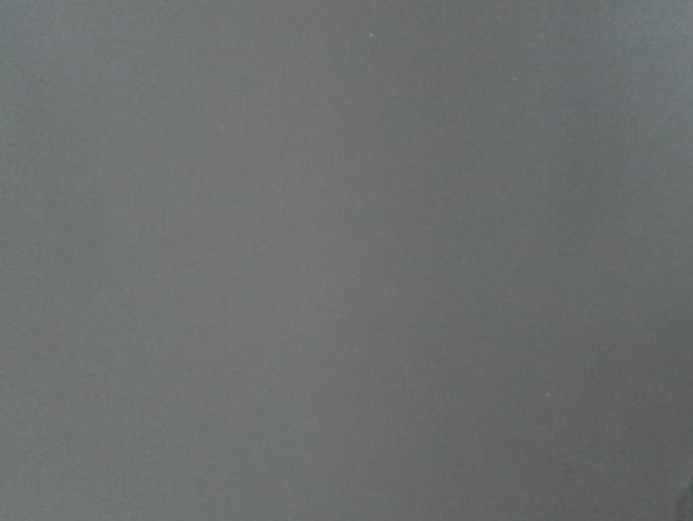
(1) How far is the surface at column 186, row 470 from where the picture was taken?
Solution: It's 347 mm away.
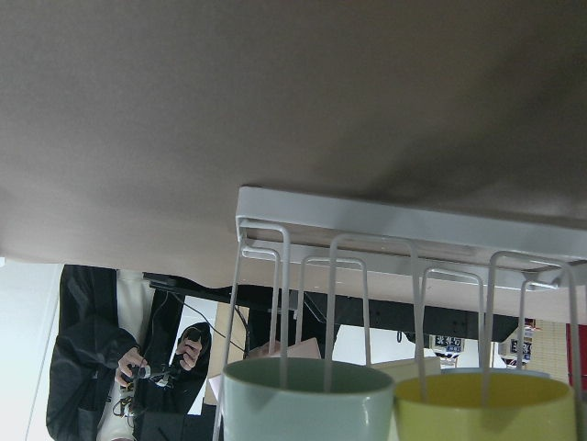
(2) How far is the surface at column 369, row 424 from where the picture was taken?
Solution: It's 159 mm away.
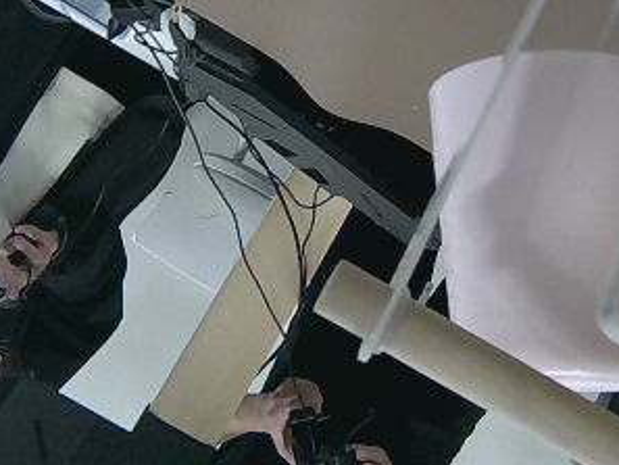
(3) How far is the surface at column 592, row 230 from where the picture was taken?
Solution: It's 245 mm away.
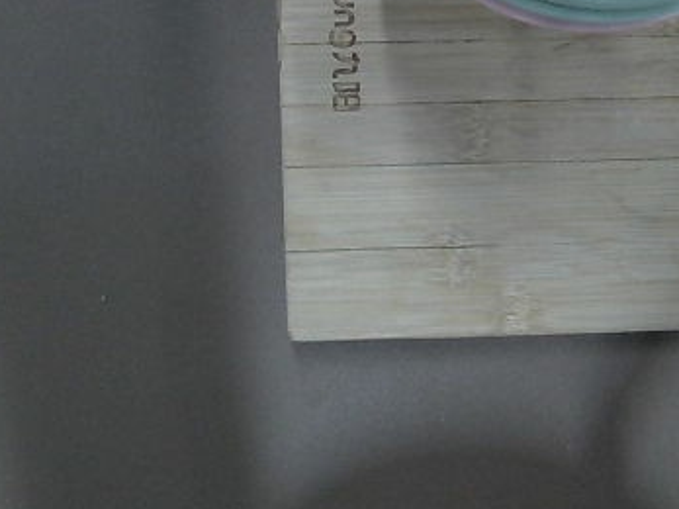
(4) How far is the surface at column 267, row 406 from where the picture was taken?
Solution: It's 349 mm away.
